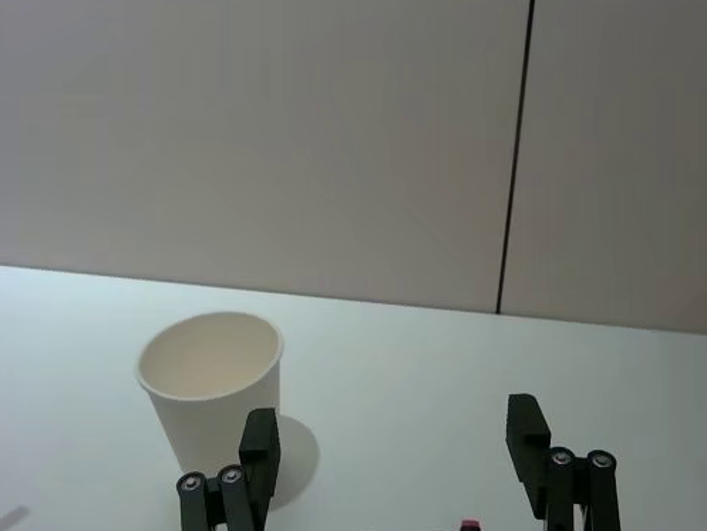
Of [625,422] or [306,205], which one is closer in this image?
[625,422]

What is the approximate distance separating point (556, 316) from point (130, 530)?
1.343 ft

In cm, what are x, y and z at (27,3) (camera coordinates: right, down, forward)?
(-28.8, -23.2, 50.1)

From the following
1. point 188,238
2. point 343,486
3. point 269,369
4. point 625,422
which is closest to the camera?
point 269,369

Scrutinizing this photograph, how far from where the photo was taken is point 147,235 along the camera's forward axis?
0.61 metres

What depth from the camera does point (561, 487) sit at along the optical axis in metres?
0.13

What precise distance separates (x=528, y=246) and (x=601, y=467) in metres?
0.40

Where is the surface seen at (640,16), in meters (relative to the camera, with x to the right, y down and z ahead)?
(0.213, -0.184, 0.398)

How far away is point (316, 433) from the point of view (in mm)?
443

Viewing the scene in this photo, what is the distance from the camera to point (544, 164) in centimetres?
47.5

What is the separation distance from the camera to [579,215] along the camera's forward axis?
0.49 meters

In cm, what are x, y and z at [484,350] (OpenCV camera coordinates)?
(12.2, 8.0, 51.9)

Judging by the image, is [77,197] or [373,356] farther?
[77,197]

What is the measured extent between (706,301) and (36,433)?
23.18 inches

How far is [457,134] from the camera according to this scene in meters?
0.48

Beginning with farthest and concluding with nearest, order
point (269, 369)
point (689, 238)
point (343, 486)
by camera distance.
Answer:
1. point (689, 238)
2. point (343, 486)
3. point (269, 369)

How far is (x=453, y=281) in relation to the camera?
55.8 cm

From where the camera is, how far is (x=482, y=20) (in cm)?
42.8

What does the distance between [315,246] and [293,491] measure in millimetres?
250

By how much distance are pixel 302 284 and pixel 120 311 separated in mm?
191

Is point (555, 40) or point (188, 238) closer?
point (555, 40)

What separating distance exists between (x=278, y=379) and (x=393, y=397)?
0.470 feet

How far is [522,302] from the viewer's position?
21.72 inches
